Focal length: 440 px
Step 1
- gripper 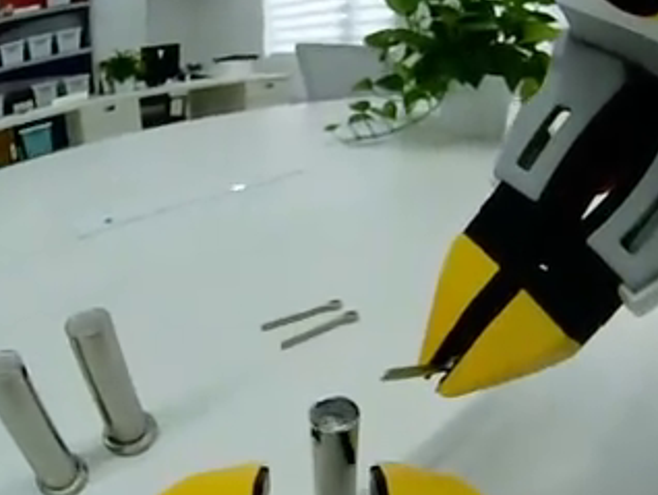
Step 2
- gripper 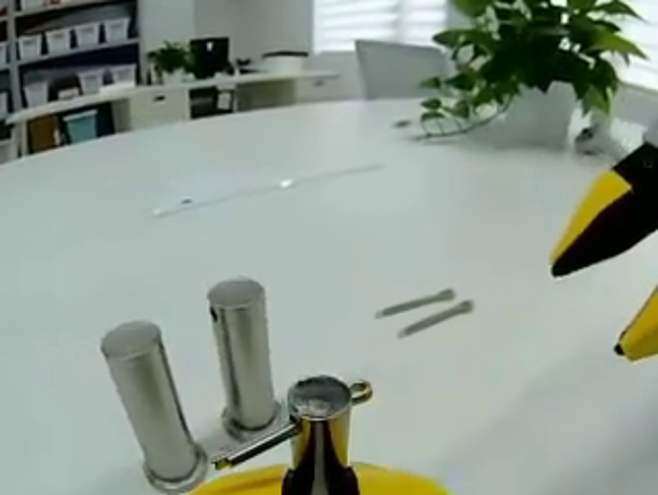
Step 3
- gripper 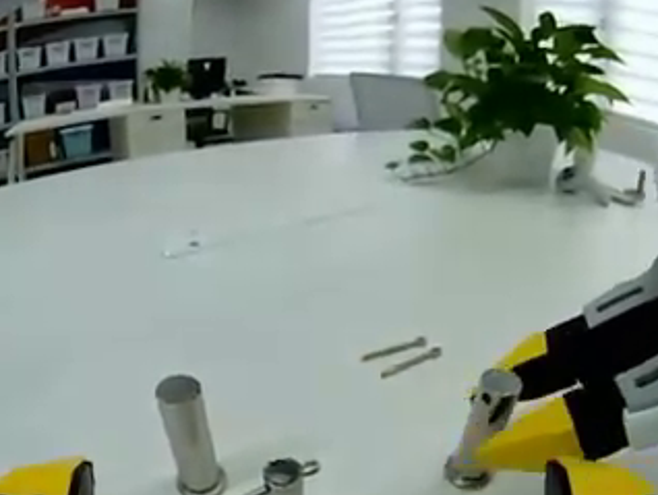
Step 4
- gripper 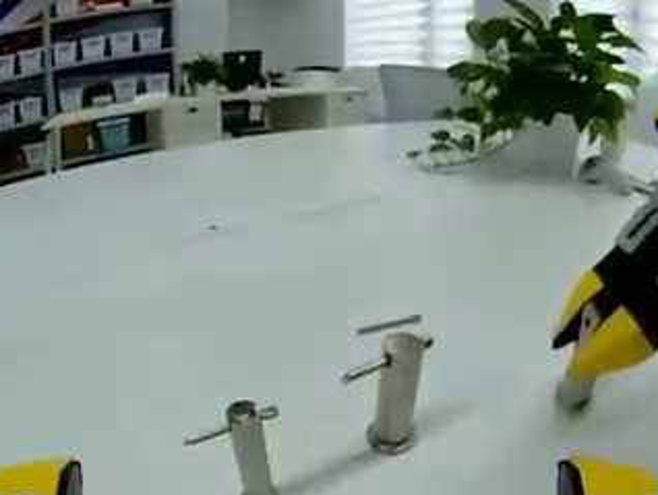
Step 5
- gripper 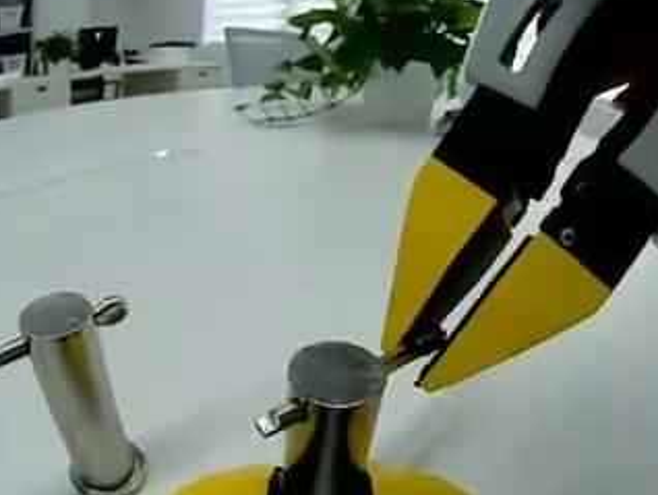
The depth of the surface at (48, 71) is 253.7 cm.
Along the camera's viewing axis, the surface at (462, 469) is 13.5 cm out.
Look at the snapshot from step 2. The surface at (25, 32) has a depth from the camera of 359.3 cm.
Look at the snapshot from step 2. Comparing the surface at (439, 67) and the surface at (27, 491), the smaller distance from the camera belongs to the surface at (27, 491).
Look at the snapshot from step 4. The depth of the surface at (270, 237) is 48.4 cm.
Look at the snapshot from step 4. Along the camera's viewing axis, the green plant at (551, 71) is 70.5 cm out.
